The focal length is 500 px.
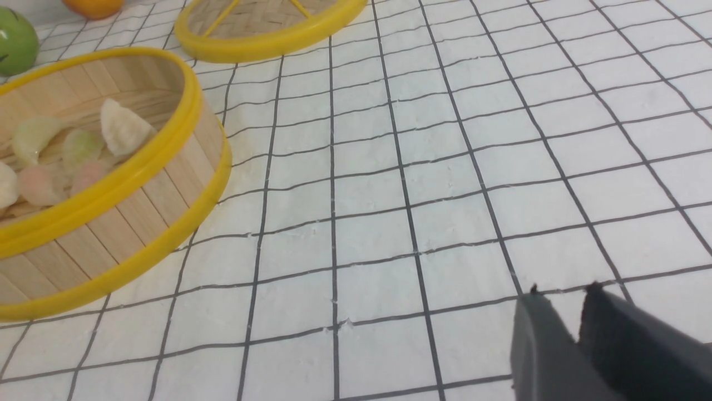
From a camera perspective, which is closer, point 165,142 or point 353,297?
point 353,297

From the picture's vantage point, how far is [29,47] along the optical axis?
23.51 inches

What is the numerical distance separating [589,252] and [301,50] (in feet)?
1.149

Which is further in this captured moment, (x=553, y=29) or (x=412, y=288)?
(x=553, y=29)

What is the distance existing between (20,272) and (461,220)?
25.6 cm

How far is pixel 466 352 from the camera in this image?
0.241 metres

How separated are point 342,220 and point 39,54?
0.562 meters

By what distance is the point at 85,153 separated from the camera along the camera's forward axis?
377 millimetres

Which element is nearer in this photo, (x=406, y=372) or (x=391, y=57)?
(x=406, y=372)

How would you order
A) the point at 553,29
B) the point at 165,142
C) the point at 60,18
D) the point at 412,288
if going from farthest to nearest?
the point at 60,18
the point at 553,29
the point at 165,142
the point at 412,288

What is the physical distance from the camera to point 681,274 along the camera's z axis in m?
0.248

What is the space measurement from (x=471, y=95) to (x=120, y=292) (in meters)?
0.284

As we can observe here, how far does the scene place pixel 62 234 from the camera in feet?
0.928

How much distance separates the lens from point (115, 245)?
1.004 feet

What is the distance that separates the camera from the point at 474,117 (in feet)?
1.218

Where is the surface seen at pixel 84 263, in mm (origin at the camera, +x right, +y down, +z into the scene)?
(-167, 31, 300)

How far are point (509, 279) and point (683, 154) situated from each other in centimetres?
14.0

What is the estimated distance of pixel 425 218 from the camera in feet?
1.017

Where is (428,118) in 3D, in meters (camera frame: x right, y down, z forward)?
(0.046, -0.069, 0.382)

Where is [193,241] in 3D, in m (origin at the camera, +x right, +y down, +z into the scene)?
(-0.115, 0.021, 0.336)

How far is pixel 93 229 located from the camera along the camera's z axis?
0.292 m

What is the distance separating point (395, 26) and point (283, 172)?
22.0 centimetres

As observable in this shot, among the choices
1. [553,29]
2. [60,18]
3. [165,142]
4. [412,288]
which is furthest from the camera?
[60,18]
